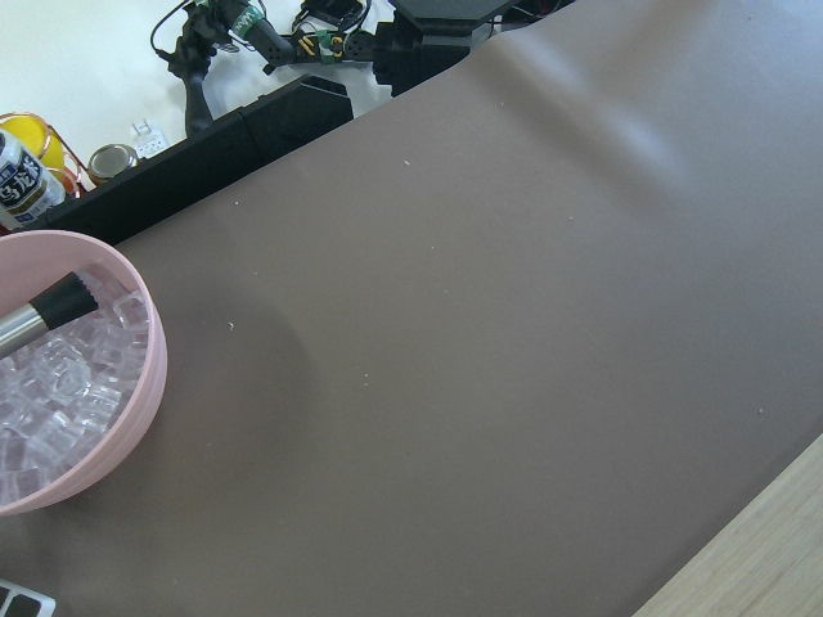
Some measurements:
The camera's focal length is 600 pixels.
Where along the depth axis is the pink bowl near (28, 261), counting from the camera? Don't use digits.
Thirty-four centimetres.

